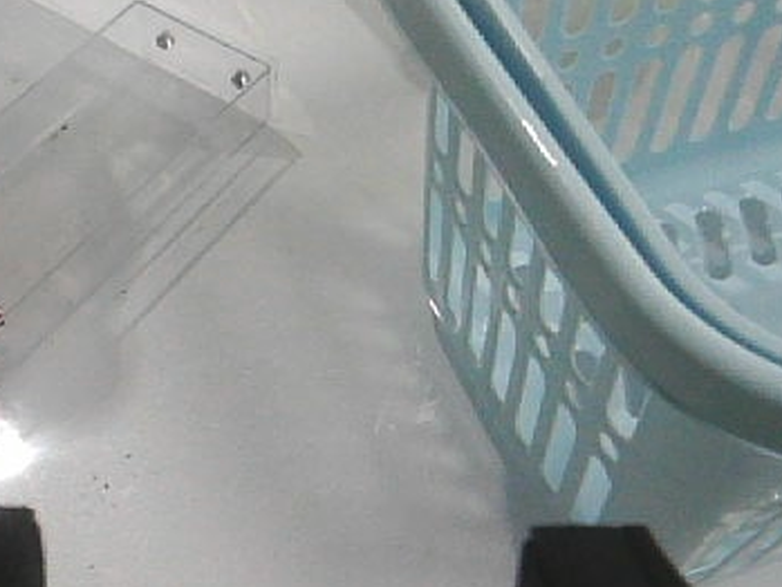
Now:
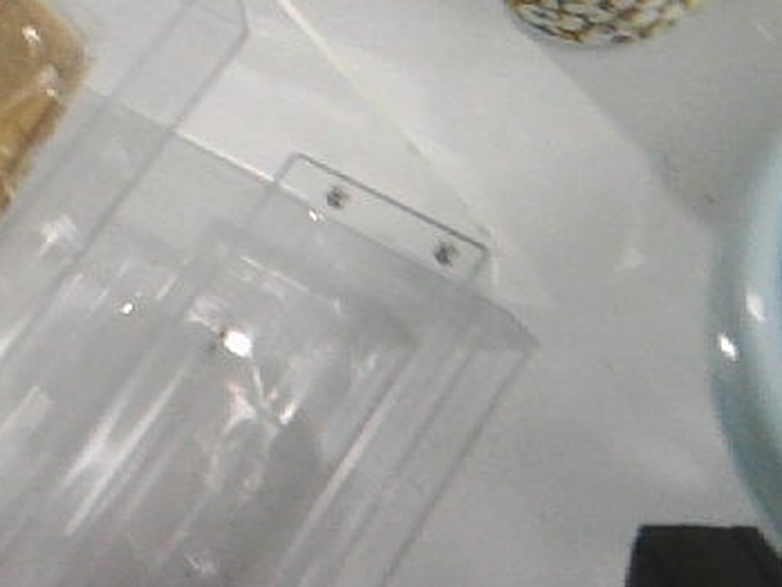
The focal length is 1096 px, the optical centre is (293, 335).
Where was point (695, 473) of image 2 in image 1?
[402, 235]
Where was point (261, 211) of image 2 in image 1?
[106, 58]
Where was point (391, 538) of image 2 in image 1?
[176, 262]
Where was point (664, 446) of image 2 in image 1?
[381, 221]
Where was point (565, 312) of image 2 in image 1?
[323, 138]
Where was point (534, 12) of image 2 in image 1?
out of view
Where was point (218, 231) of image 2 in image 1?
[71, 67]
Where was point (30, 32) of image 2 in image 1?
out of view
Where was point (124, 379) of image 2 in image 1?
out of view
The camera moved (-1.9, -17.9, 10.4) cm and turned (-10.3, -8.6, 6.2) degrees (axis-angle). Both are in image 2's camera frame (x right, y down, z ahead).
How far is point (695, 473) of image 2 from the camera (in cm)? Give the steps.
Same point in image 1: (402, 235)
Lens distortion: small
With the camera's turn undone = (402, 235) rotated by (10.3, 8.6, -6.2) degrees = (556, 4)
Parallax in y = 4 - 473 = -469 px
Pixels from centre = 4 - 335 = -331 px
Depth = (focal length · move down - pixels from centre · move ahead) / parallax = (1096 · (-17.9) - (-331) · 10.4) / (-469) = (-19618.4 - (-3442.4)) / (-469) = -16176 / (-469) = 34.5 cm
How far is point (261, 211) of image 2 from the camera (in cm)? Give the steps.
Same point in image 1: (106, 58)
Lens distortion: small
With the camera's turn undone = (106, 58) rotated by (10.3, 8.6, -6.2) degrees = (225, -143)
Parallax in y = -143 - 211 = -354 px
Pixels from centre = -143 - 335 = -478 px
Depth = (focal length · move down - pixels from centre · move ahead) / parallax = (1096 · (-17.9) - (-478) · 10.4) / (-354) = (-19618.4 - (-4971.2)) / (-354) = -14647.2 / (-354) = 41.4 cm
